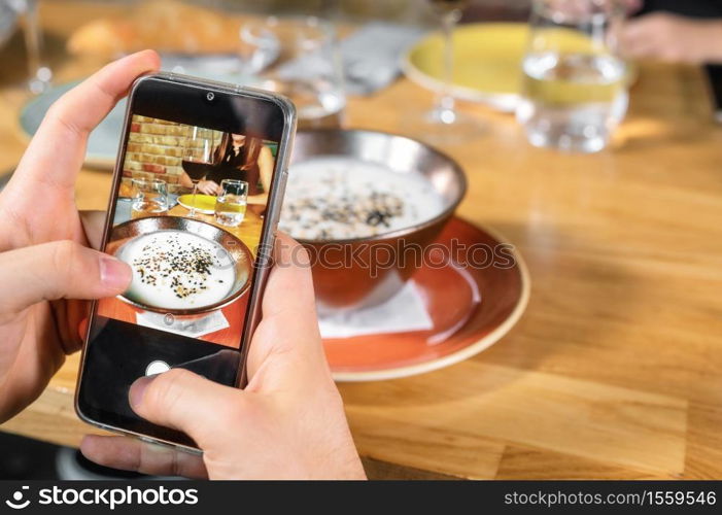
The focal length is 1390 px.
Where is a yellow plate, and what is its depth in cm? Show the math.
Position in the image: (484, 62)
Edge pixels: (404, 68), (632, 66)
Size in the image = sqrt((632 - 404)**2 + (68 - 66)**2) = 228 px
Physical size ~ 22.4 cm
Depth = focal length * physical size / size in the image = 1390 * 22.4 / 228 = 136.6 cm
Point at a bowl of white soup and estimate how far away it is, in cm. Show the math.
Position in the image: (367, 210)
Edge pixels: (319, 307), (404, 138)
Size in the image = sqrt((404 - 319)**2 + (307 - 138)**2) = 189 px
Physical size ~ 12.9 cm
Depth = focal length * physical size / size in the image = 1390 * 12.9 / 189 = 94.9 cm
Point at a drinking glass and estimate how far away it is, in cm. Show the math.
Position in the image: (298, 65)
Edge pixels: (259, 20), (342, 121)
Size in the image = sqrt((342 - 259)**2 + (121 - 20)**2) = 131 px
Physical size ~ 11.9 cm
Depth = focal length * physical size / size in the image = 1390 * 11.9 / 131 = 126.3 cm
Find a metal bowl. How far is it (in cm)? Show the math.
Position in the image: (366, 248)
Edge pixels: (349, 308), (399, 137)
Size in the image = sqrt((399 - 349)**2 + (308 - 137)**2) = 178 px
Physical size ~ 11.7 cm
Depth = focal length * physical size / size in the image = 1390 * 11.7 / 178 = 91.4 cm
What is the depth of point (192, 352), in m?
0.793
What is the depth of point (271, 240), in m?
0.791
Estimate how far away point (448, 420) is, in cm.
85.0
